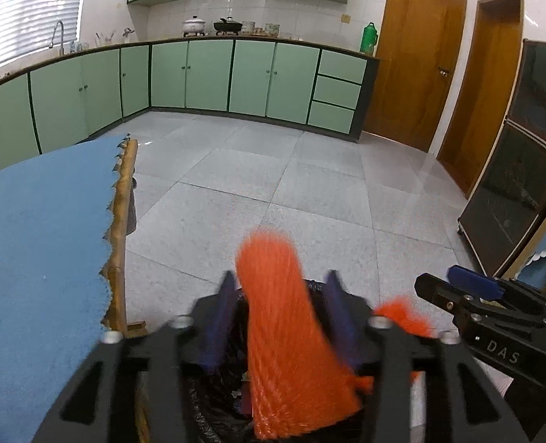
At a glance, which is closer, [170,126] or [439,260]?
[439,260]

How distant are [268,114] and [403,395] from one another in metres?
2.187

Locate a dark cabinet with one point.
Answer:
(524, 165)

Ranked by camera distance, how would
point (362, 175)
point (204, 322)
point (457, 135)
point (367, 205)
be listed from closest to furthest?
1. point (204, 322)
2. point (367, 205)
3. point (362, 175)
4. point (457, 135)

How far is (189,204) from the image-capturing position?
103.9 cm

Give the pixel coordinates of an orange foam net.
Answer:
[291,338]

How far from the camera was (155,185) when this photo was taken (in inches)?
44.25

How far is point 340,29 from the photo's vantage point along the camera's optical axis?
177.0 cm

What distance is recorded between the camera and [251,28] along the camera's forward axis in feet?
5.357

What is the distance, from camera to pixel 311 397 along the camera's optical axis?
0.245ft

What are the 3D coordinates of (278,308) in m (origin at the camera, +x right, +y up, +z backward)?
(0.002, -0.039, -0.104)

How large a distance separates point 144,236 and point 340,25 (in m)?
2.465

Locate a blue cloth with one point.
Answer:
[35, 236]

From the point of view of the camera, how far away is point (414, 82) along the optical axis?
1.905m

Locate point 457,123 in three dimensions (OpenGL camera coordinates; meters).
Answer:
(1.946, 1.041, -1.872)

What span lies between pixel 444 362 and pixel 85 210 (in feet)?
0.852

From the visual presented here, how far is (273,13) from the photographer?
1783mm

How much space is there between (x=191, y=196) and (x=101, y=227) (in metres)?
0.965

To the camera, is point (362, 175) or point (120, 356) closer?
point (120, 356)

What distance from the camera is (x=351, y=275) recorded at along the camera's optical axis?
32.92 inches
